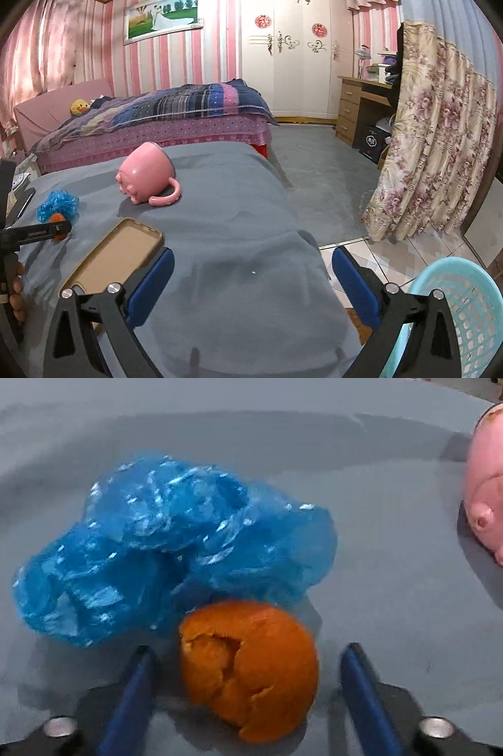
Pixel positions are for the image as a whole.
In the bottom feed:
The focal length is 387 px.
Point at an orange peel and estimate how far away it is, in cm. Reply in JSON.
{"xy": [251, 670], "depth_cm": 10.2}
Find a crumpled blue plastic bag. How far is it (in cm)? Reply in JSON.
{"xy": [172, 548], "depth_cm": 11.0}
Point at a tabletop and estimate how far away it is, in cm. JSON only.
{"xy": [247, 454], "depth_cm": 18.8}
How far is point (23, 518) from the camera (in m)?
0.152
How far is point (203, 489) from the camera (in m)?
0.114
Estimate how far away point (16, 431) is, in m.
0.184
